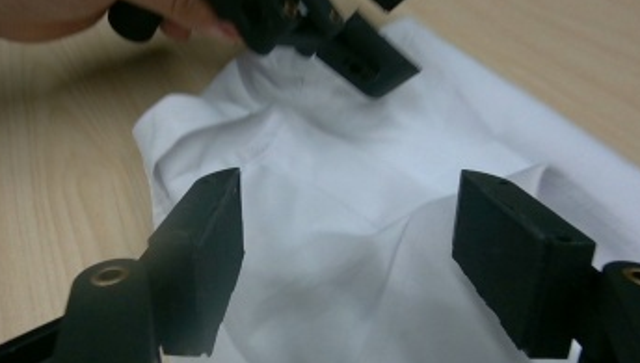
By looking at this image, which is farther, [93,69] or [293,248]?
[93,69]

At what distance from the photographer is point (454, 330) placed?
0.138 metres

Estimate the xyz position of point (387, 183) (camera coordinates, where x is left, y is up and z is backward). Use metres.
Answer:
(-0.029, -0.001, -0.172)

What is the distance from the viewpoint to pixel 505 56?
22.5 centimetres

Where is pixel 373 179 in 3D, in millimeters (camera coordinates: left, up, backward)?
(-22, 1, -173)

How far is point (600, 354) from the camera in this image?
65 millimetres

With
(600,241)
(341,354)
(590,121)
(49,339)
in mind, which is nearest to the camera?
(49,339)

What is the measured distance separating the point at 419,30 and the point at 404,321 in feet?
0.523

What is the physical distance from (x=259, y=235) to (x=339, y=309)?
0.137 ft

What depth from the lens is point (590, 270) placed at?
0.227 ft

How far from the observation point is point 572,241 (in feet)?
0.226

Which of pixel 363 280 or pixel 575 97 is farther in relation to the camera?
pixel 575 97

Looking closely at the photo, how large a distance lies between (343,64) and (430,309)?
9.8 centimetres

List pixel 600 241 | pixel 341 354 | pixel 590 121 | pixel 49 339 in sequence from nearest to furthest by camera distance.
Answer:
pixel 49 339 < pixel 341 354 < pixel 600 241 < pixel 590 121

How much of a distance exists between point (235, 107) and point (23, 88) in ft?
0.393

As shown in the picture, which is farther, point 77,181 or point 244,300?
point 77,181

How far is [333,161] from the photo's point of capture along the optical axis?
0.591 ft

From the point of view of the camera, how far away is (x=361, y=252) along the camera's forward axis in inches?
6.04

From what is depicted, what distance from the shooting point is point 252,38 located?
0.138 m

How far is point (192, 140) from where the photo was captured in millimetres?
170

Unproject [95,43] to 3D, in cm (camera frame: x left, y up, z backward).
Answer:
(13.3, 8.2, -23.4)

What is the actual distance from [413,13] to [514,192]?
19.2cm

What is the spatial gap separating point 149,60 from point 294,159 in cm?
11.4
